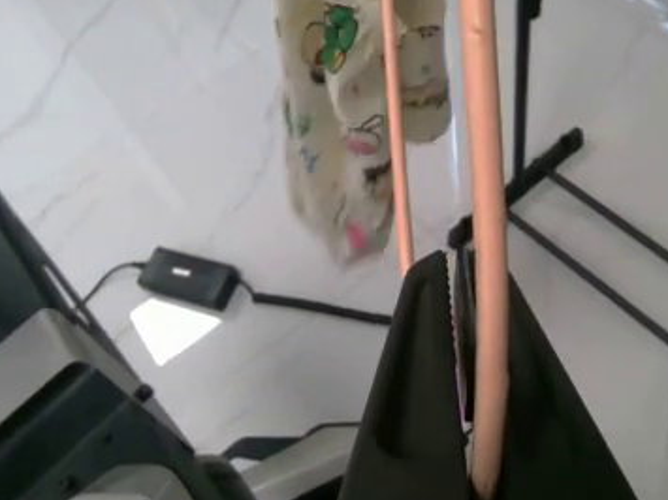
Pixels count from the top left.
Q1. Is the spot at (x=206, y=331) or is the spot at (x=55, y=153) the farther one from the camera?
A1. spot at (x=55, y=153)

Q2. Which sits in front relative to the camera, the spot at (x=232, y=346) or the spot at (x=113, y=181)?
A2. spot at (x=232, y=346)

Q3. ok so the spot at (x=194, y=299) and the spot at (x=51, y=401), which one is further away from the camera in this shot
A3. spot at (x=194, y=299)

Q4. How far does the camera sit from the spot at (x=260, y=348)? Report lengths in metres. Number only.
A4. 1.27

